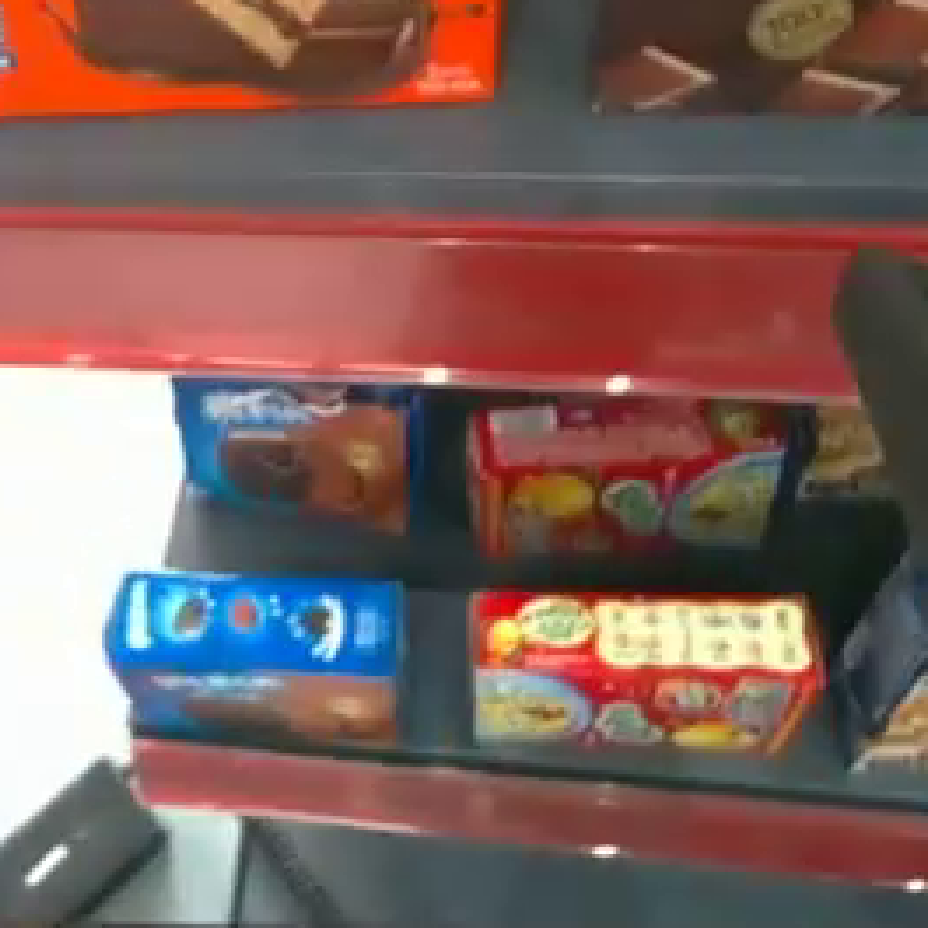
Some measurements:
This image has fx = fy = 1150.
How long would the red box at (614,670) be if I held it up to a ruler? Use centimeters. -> I make the red box at (614,670) about 13.9 cm.
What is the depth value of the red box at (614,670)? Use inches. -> 18.8 in from the camera.
